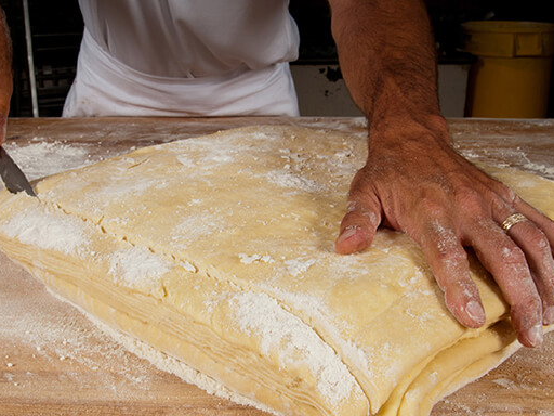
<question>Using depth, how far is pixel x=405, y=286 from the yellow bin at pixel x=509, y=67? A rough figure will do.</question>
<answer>283 centimeters</answer>
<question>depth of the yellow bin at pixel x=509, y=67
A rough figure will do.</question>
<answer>391 centimeters</answer>
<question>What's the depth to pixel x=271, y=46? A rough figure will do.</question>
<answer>260 centimeters</answer>
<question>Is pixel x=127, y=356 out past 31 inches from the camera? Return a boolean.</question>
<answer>true</answer>
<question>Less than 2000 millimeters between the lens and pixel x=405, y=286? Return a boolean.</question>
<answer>true</answer>
